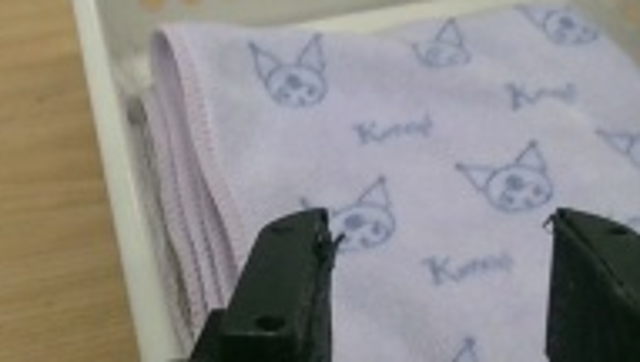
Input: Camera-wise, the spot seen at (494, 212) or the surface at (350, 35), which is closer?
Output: the spot seen at (494, 212)
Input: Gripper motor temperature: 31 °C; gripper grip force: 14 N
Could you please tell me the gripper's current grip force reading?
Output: 14 N
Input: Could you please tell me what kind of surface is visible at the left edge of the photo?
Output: A light brown, wood-look surface.
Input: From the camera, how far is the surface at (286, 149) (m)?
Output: 0.23 meters
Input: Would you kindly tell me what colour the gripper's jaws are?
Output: The gripper's jaws are black.
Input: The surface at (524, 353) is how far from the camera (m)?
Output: 0.18 meters
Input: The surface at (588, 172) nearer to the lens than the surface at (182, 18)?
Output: yep
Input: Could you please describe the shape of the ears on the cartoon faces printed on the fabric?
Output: The ears are pointed, like tall triangles.
